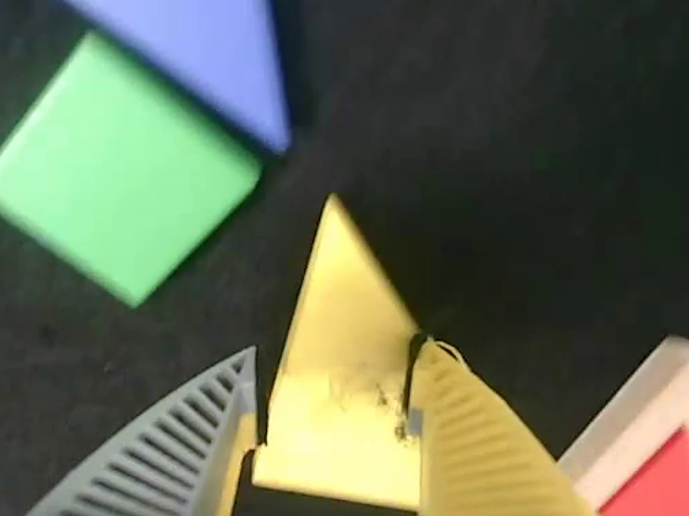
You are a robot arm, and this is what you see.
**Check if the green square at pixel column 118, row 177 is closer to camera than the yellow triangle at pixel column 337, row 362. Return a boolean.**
true

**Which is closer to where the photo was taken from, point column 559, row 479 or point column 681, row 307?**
point column 559, row 479

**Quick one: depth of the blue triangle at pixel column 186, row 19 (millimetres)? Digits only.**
100

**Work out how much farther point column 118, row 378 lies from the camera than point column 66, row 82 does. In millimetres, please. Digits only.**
35

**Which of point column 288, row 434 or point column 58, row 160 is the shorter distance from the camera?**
point column 58, row 160

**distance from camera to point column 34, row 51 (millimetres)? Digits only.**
105

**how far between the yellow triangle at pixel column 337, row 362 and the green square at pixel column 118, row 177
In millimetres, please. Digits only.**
56

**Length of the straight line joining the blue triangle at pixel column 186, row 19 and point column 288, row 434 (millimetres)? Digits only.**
86

